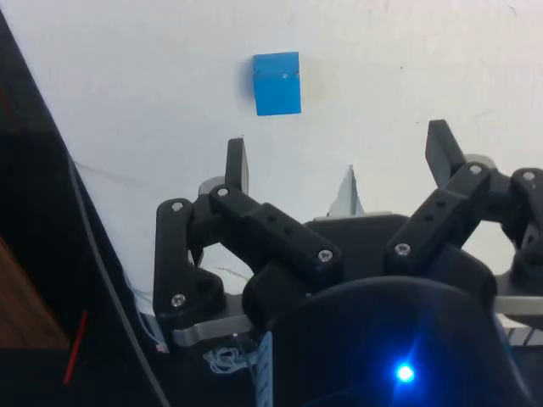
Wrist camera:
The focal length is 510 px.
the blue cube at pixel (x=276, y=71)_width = 1.9 inches.
